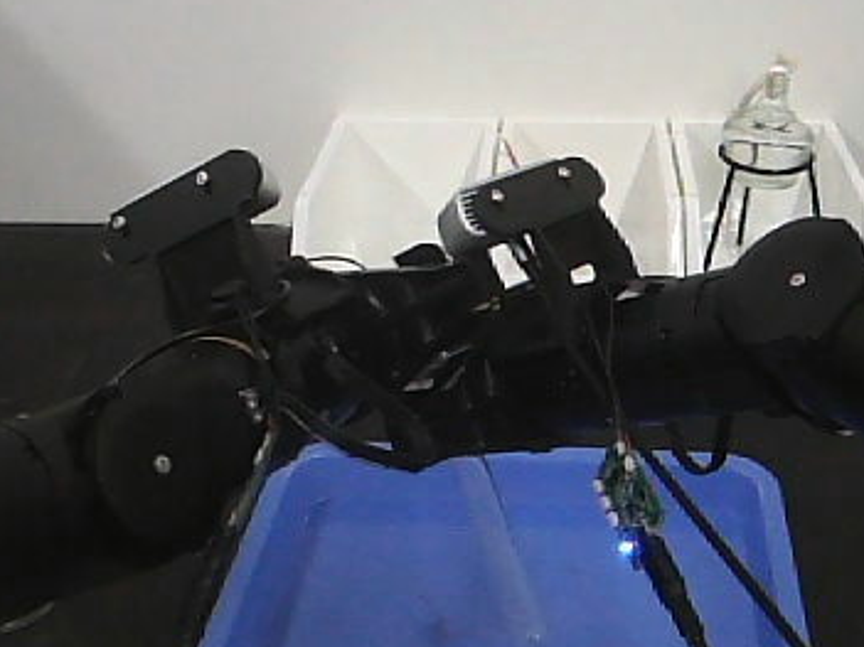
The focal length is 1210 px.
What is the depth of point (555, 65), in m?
1.122
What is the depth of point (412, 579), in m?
0.744
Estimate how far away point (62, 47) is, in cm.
112.5
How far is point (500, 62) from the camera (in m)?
1.119
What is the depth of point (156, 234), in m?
0.483
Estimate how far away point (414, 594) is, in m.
0.736
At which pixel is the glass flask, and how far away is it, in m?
(769, 143), 1.027 m
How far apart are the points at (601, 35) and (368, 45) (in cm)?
21.4
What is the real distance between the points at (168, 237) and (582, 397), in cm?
17.7
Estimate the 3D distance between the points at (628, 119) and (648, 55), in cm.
6.4
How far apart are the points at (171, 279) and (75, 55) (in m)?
0.738
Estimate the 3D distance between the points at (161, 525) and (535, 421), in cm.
19.2
